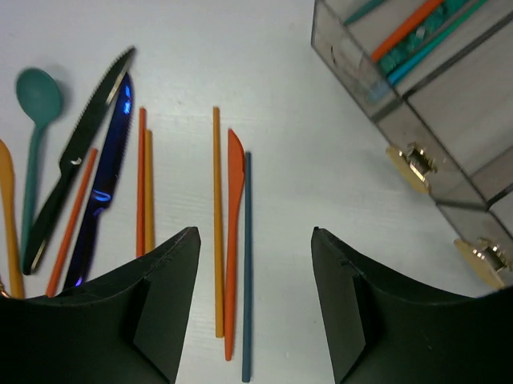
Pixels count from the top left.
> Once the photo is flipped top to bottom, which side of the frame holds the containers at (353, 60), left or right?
right
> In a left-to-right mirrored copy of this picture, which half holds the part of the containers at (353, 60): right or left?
left
